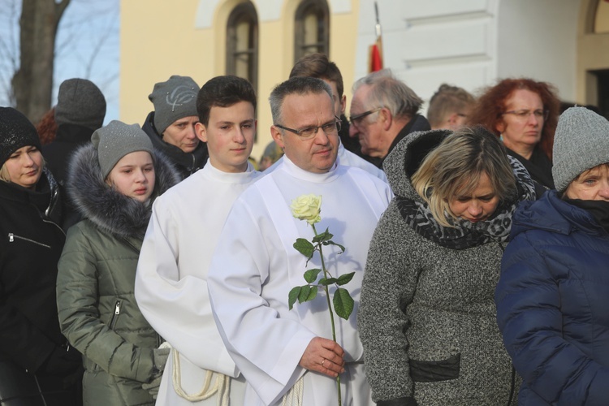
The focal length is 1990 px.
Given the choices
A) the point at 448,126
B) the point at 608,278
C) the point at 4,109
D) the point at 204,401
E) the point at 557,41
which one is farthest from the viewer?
the point at 557,41

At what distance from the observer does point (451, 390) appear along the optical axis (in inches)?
269

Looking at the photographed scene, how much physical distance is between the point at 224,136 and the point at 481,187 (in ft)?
8.01

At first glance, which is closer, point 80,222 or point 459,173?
point 459,173

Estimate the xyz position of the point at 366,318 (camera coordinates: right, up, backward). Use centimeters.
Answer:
(22, -41, -702)

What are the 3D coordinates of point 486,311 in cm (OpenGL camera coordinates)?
(64, -38, -695)

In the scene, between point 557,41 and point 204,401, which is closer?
point 204,401

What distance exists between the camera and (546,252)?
6.23 metres

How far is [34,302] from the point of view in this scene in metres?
9.59

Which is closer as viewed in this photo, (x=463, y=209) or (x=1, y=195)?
(x=463, y=209)

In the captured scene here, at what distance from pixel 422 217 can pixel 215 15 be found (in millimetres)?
17816

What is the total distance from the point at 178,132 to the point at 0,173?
1.40 m

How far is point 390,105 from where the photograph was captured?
10.9 metres

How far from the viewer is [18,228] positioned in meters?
9.64

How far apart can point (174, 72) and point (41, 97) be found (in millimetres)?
8310

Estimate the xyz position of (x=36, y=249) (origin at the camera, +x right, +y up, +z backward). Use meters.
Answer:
(-1.30, -0.23, -9.68)

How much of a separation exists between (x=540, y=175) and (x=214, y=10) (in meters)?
15.1

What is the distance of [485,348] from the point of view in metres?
6.86

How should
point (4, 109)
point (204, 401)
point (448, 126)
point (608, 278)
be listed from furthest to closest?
point (448, 126), point (4, 109), point (204, 401), point (608, 278)

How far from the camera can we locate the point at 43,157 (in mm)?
10797

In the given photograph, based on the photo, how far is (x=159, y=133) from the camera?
36.9 feet

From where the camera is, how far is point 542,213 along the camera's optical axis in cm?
639

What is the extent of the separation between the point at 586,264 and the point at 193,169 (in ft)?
16.6
